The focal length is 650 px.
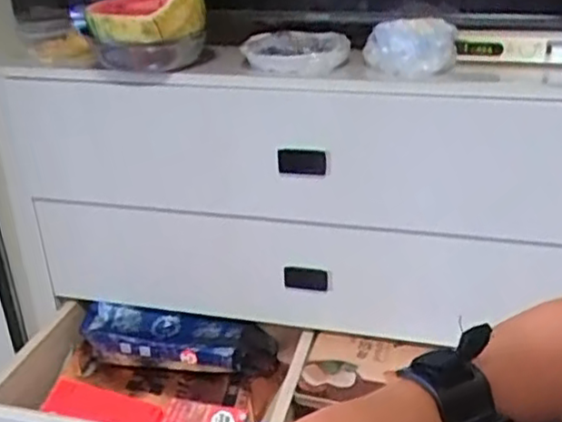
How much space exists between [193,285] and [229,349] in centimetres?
34.5

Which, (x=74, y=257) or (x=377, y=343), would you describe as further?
(x=74, y=257)

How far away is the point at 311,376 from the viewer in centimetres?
101.3

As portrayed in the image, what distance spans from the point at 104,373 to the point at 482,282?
69.5cm

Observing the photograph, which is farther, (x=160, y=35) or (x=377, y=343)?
(x=377, y=343)

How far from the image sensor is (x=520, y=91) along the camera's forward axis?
3.074 feet

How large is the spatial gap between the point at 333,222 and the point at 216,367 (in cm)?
35.6

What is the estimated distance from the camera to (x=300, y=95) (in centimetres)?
94.0

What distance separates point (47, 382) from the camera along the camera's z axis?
1152 mm

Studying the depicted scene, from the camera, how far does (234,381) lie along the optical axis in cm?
115.8

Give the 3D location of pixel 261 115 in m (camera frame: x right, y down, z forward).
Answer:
(-0.029, -0.148, 1.009)

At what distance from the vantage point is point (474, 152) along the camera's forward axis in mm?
987

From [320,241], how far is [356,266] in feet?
0.234

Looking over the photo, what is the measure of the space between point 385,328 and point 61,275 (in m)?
0.639

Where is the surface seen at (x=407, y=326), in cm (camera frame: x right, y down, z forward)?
(21.4, 19.6, 110.2)

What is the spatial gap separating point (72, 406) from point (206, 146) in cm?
46.4

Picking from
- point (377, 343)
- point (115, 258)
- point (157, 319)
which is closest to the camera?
point (377, 343)

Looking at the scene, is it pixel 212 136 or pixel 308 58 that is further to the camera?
pixel 212 136

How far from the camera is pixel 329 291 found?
3.493 feet

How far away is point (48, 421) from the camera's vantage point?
968 mm

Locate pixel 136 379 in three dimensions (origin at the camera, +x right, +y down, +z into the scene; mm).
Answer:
(-264, 308, 1193)

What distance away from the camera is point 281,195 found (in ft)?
3.319

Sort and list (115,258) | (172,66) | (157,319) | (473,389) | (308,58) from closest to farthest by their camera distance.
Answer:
(473,389)
(308,58)
(172,66)
(157,319)
(115,258)
